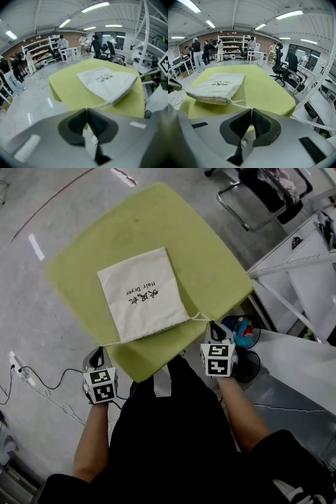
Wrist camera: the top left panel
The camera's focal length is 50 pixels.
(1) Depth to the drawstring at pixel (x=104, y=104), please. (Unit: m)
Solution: 0.162 meters from the camera.
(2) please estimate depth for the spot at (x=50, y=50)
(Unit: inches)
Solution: About 98.0 inches from the camera.
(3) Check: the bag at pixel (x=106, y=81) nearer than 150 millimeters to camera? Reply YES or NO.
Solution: NO
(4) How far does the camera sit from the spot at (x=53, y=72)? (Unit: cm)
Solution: It's about 195.8 centimeters away.
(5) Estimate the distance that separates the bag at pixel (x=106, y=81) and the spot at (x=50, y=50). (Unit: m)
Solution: That's roughly 3.824 meters.
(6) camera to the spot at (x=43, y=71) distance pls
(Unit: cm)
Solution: Looks like 227.5 centimeters.
